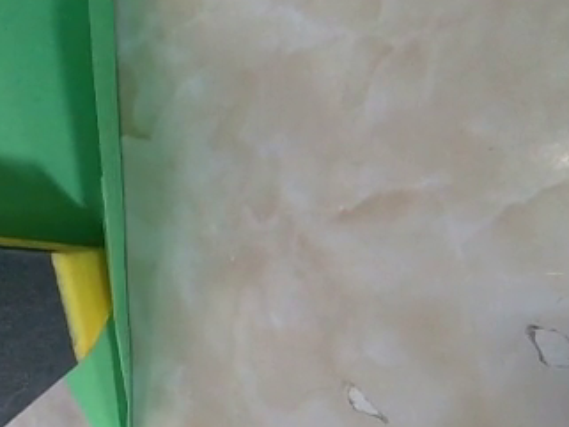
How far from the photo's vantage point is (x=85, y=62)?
0.690ft

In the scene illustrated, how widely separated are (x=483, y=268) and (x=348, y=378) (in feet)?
0.15

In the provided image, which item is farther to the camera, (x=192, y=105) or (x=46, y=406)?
(x=46, y=406)

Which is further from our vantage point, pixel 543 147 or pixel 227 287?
pixel 227 287

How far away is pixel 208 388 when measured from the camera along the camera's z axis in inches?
8.32

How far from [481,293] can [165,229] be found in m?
0.11

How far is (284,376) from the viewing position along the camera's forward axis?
7.27 inches

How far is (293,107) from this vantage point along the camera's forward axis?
0.17m

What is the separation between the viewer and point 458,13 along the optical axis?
136mm

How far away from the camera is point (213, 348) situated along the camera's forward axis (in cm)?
20.6

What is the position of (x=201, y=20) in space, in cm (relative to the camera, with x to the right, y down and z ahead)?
(-2.3, -5.2, 19.2)

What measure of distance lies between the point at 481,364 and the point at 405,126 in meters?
0.05

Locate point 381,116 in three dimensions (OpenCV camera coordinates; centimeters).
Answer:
(2.0, -2.0, 15.1)

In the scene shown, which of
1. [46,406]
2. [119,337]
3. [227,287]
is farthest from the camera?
[46,406]

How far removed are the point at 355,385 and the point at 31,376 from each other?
0.09m

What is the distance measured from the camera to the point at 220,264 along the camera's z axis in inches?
7.84

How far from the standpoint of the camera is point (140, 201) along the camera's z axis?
22.6 cm

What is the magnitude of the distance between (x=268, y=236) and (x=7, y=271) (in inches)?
2.74

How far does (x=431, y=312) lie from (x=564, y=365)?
0.03m

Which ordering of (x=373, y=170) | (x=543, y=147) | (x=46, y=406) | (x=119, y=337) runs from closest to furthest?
(x=543, y=147)
(x=373, y=170)
(x=119, y=337)
(x=46, y=406)

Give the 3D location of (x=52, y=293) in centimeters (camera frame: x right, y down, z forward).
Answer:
(-6.5, 2.2, 19.1)

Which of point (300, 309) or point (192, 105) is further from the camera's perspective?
point (192, 105)

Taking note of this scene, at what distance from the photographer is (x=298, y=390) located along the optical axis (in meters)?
0.18
